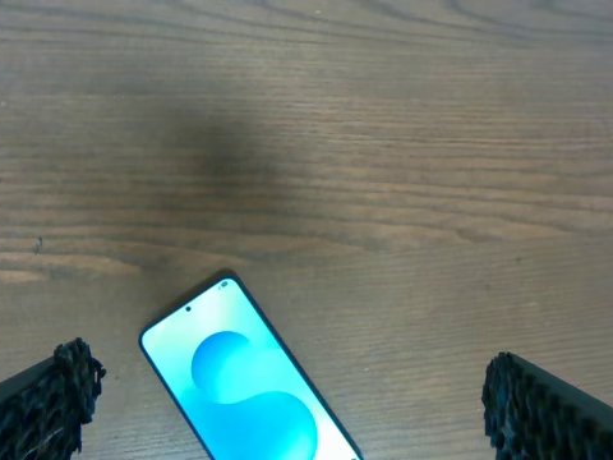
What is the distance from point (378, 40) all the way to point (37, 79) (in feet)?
0.940

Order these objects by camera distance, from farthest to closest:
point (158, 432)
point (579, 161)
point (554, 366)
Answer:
1. point (579, 161)
2. point (554, 366)
3. point (158, 432)

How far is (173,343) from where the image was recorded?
26.1cm

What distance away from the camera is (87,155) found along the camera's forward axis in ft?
0.970

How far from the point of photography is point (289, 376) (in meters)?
0.268

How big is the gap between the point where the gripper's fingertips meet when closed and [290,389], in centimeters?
18.4

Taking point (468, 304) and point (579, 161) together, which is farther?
point (579, 161)

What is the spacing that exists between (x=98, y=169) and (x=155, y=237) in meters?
0.066

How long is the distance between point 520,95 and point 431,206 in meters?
0.155

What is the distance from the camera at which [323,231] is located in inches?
12.30

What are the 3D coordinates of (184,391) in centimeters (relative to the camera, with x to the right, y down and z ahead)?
(-7.6, 10.0, 25.4)

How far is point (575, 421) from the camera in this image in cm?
7.1

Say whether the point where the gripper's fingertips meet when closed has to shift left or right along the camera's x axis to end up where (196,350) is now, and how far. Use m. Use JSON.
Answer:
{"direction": "left", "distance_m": 0.066}

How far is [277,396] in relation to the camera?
26.3 cm

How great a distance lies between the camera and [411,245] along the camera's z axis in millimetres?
323

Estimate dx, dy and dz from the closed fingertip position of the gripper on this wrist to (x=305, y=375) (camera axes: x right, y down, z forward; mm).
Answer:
(4, 63, 182)

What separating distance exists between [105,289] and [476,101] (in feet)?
1.131

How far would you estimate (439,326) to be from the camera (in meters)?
0.307

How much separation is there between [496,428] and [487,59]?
0.387m

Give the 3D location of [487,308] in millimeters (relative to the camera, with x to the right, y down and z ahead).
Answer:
(137, 60, 319)

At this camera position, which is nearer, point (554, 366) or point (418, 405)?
point (418, 405)

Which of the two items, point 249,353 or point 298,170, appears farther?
point 298,170

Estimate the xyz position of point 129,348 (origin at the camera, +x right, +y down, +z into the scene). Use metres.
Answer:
(-0.114, 0.076, 0.263)

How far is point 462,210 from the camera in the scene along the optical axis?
341mm

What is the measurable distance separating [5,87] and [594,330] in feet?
1.601

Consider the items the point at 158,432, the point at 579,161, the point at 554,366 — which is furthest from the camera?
the point at 579,161

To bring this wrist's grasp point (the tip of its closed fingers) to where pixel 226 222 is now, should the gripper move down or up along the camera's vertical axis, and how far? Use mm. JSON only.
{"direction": "up", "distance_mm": 39}
